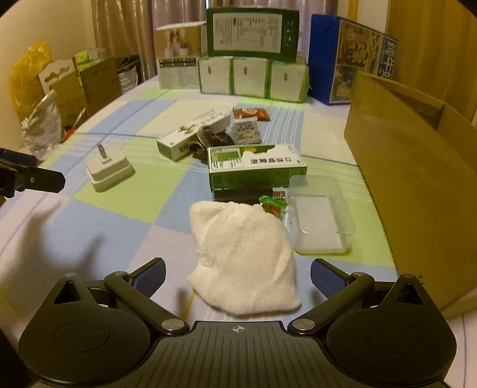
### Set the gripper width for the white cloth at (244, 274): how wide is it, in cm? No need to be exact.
7

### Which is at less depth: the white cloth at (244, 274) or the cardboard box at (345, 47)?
white cloth

